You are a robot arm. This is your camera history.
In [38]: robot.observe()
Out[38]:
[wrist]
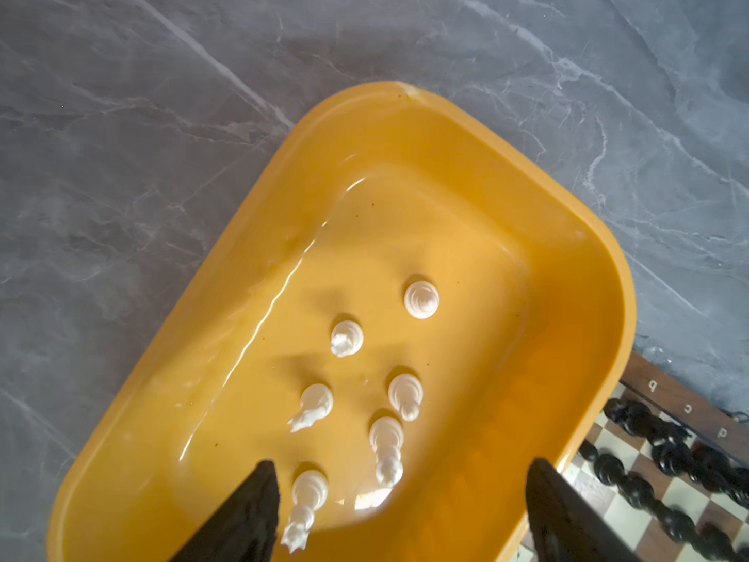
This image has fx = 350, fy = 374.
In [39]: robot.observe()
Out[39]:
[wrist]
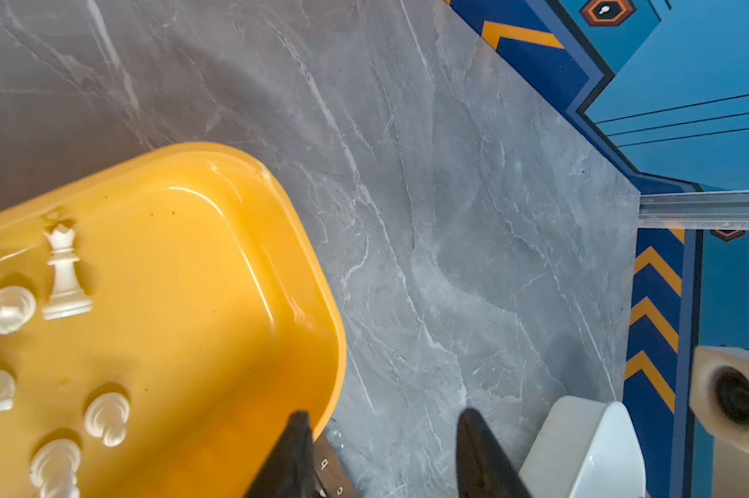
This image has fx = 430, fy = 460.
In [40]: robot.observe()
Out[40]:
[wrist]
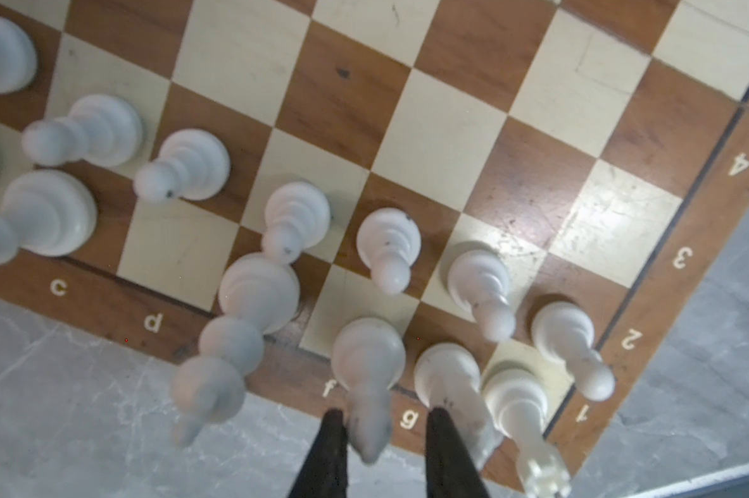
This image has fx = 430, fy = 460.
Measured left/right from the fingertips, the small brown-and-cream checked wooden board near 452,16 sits 16mm right.
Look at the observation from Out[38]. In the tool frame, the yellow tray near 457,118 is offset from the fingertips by 23mm right, 80mm up and 92mm forward.
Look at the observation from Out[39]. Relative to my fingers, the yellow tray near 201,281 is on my left.
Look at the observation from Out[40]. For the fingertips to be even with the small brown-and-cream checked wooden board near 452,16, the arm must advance 43mm.
